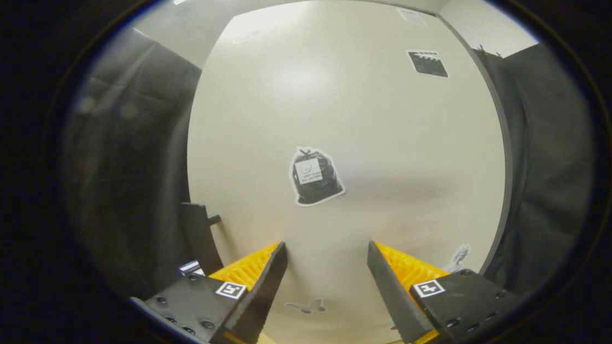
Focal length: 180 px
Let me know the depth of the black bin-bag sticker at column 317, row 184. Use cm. 14.3
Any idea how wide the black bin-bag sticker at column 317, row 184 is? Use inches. 1.5
